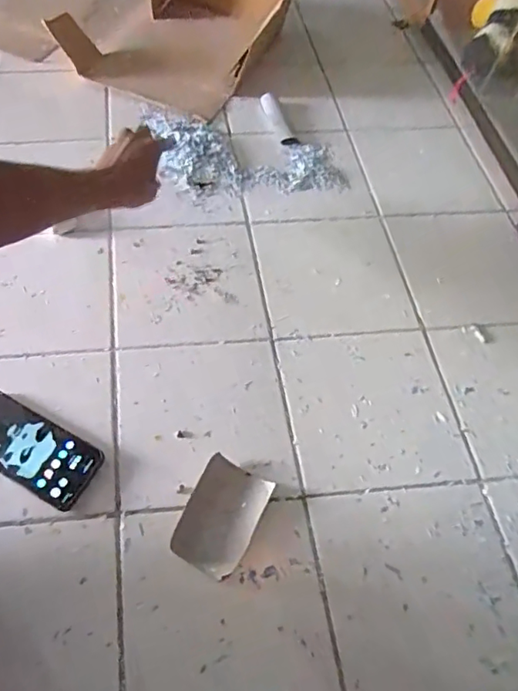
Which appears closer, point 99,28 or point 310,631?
point 310,631

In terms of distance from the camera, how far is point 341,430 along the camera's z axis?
0.633 metres

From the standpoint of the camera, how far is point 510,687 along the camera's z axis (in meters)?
0.520

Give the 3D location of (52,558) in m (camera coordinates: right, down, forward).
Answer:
(-0.214, 0.218, 0.508)

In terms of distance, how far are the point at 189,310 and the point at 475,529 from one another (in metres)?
0.413

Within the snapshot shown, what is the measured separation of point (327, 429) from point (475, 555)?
196 mm

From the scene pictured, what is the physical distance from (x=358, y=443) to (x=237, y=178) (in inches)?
17.67

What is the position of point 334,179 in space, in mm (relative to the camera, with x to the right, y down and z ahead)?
(111, -261, 847)

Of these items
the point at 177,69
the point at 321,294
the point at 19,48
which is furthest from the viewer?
the point at 177,69

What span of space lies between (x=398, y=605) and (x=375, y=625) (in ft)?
0.100

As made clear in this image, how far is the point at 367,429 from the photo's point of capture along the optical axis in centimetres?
63.7

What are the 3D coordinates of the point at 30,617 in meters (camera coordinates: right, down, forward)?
(-0.223, 0.263, 0.479)

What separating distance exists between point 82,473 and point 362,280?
45.2cm

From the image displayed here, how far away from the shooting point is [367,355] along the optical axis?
692mm

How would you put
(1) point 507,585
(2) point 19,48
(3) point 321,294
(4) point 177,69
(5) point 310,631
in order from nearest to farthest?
1. (5) point 310,631
2. (1) point 507,585
3. (3) point 321,294
4. (2) point 19,48
5. (4) point 177,69

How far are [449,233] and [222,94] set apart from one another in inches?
18.97

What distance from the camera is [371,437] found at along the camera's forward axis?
0.633 meters

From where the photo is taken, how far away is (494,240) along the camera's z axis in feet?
2.699

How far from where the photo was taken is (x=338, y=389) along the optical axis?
25.83 inches

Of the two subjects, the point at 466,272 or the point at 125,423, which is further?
the point at 466,272

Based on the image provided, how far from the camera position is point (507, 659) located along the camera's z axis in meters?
0.531

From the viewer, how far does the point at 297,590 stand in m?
0.532

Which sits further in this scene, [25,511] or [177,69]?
[177,69]
